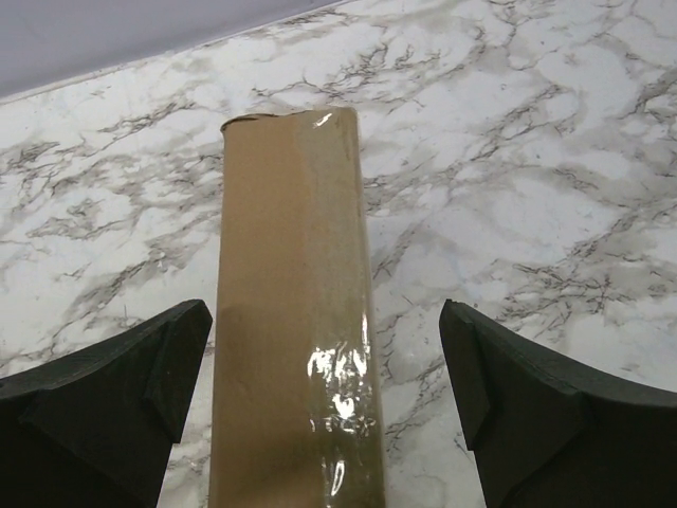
The separation between the fingertips and the box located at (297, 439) measures 4.5 cm.
